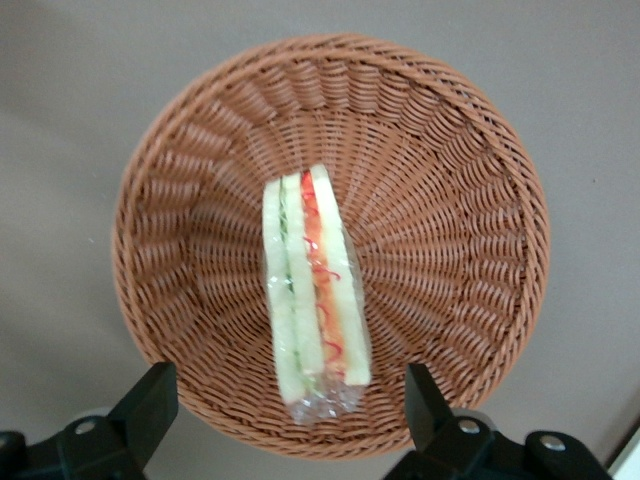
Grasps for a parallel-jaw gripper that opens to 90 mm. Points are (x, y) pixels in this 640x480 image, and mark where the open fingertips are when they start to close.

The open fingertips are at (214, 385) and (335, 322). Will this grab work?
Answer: No

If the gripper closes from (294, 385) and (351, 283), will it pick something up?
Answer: No

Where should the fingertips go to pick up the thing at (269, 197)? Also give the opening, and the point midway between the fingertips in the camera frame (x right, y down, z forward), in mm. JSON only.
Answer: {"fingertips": [[264, 353], [381, 318]], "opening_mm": 70, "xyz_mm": [0, 51, 219]}

